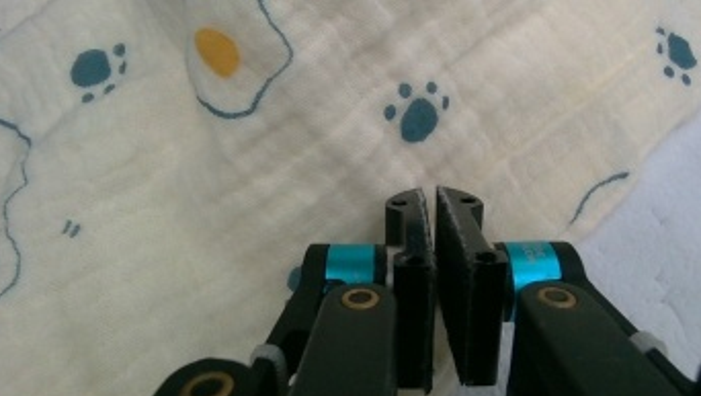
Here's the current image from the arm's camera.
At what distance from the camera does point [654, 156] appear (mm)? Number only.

114

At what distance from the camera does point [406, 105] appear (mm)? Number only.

111

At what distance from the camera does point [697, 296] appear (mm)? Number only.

97

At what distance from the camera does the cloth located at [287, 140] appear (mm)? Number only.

108

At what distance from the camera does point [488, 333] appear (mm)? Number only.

73

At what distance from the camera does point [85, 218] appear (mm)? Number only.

114

